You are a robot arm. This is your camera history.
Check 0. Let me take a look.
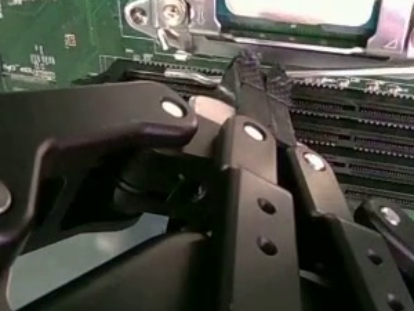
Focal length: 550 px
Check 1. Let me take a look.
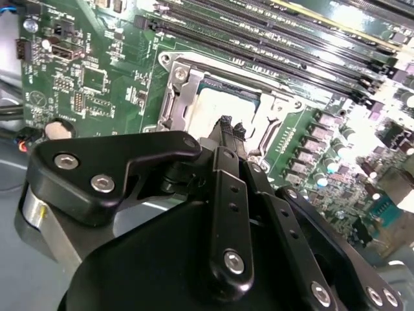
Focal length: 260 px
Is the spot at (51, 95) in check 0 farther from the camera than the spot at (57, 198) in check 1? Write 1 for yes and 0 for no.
1
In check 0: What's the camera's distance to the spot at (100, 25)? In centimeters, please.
17.0 centimeters
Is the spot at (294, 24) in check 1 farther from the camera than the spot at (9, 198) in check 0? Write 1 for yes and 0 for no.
1
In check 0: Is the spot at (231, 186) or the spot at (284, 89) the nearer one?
the spot at (231, 186)
